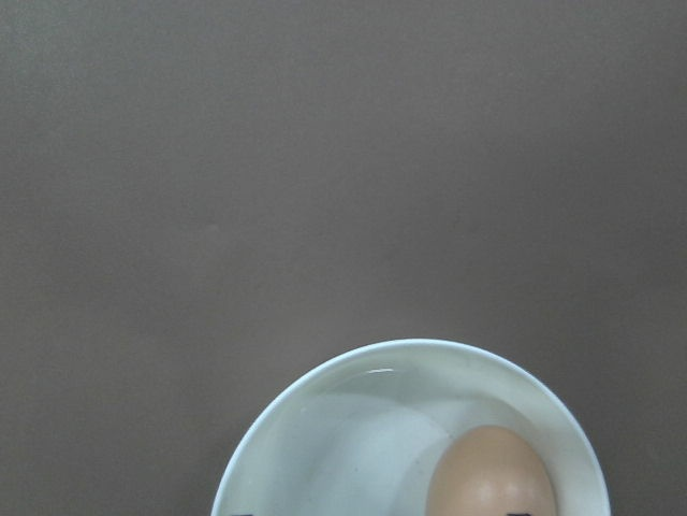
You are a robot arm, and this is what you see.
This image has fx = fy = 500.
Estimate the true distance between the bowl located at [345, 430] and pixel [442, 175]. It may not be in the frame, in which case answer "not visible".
approximately 103mm
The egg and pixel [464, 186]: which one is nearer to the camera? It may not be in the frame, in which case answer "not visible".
the egg
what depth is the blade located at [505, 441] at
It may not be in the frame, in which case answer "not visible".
not visible
